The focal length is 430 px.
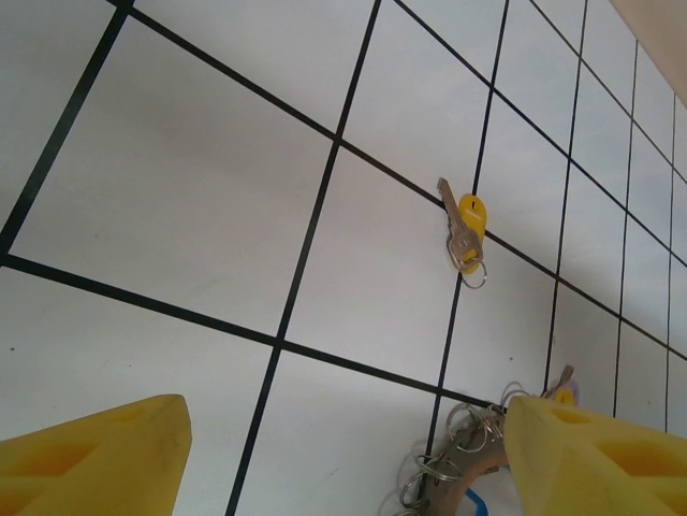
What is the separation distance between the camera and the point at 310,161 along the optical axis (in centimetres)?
19.6

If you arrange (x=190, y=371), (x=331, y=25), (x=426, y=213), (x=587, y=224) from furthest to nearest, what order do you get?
(x=587, y=224)
(x=426, y=213)
(x=331, y=25)
(x=190, y=371)

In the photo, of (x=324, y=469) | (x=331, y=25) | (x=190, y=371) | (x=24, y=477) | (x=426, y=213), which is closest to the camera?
(x=24, y=477)

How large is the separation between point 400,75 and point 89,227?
17.5 cm

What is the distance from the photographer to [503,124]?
0.939ft

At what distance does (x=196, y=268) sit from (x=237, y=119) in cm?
6.5

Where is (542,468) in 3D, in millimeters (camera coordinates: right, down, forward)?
(38, 39, 79)

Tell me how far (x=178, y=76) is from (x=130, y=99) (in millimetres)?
22

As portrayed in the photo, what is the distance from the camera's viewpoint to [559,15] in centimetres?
34.7

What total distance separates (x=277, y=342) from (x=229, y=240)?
1.84 inches

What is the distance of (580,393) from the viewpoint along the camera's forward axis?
1.007ft

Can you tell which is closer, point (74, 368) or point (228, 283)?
point (74, 368)

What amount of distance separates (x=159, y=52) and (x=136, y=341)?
4.30 inches

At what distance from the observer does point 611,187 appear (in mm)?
369

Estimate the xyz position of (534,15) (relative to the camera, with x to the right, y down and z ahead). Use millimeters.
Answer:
(148, -188, 323)

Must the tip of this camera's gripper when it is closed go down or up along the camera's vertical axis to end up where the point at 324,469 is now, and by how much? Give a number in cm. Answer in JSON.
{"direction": "down", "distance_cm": 5.7}

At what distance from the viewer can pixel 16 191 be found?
133 mm

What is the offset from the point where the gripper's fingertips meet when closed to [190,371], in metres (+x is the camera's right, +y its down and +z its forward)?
(-0.057, 0.007, 0.063)

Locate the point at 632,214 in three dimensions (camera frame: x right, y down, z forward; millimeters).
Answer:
(270, -42, 389)

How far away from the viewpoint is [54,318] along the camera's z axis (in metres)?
0.135

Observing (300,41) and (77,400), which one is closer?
(77,400)

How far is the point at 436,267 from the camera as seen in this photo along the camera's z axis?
236mm

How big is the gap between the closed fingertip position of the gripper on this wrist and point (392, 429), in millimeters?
126

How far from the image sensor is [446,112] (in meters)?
0.253

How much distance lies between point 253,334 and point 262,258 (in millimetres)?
31

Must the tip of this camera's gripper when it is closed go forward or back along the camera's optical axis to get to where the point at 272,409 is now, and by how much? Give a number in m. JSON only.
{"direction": "forward", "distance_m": 0.080}

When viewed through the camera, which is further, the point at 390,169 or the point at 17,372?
the point at 390,169
